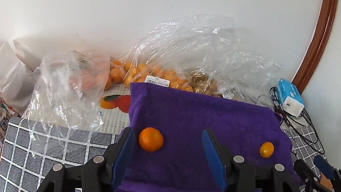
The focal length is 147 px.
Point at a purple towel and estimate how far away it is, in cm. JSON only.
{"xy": [195, 130], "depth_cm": 28.1}
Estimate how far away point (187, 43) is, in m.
0.347
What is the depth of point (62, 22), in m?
0.304
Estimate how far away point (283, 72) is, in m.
0.475
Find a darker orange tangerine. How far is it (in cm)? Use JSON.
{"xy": [151, 139], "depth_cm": 21.9}
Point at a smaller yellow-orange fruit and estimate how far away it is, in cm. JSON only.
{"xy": [266, 149], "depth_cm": 23.5}
